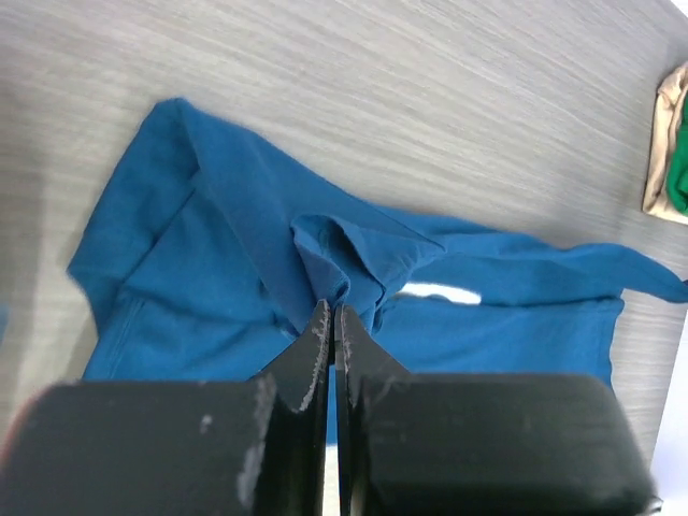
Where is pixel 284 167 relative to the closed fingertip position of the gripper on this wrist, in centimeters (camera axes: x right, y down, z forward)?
(-4.0, -8.5, 15.1)

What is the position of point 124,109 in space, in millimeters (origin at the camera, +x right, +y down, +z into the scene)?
(-140, -96, 264)

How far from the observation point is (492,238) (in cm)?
41.5

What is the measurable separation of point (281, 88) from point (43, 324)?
224mm

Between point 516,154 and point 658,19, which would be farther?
point 658,19

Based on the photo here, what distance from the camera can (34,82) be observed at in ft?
0.792

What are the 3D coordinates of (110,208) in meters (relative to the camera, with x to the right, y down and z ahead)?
(-0.147, -0.033, 0.263)

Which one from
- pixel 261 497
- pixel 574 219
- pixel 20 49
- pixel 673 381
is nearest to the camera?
pixel 261 497

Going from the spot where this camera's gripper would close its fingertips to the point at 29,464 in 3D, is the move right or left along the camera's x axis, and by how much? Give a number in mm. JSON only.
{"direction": "left", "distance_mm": 19}

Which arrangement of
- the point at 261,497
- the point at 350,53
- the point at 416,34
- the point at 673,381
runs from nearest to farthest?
the point at 261,497 → the point at 350,53 → the point at 416,34 → the point at 673,381

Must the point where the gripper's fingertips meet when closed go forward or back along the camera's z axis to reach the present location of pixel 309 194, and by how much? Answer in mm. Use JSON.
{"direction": "forward", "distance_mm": 157}

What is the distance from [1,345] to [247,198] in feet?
0.561

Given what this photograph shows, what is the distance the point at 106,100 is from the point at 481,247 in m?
0.328

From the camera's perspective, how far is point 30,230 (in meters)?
0.249

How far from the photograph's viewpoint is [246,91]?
0.300 metres

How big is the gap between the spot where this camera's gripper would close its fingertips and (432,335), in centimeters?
28.4

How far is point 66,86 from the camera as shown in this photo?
249 mm

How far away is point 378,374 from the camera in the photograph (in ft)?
0.276

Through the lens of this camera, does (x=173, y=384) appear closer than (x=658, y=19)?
Yes

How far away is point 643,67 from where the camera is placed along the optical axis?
1.751 ft

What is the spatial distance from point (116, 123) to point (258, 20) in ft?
0.401

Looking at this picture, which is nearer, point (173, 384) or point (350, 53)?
point (173, 384)

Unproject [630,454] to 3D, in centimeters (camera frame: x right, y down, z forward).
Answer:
(2.1, 1.4, 3.1)

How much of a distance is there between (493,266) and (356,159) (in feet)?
0.627

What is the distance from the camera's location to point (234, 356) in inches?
12.25

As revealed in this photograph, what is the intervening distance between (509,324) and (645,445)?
0.420 meters

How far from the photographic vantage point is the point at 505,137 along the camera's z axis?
0.430 m
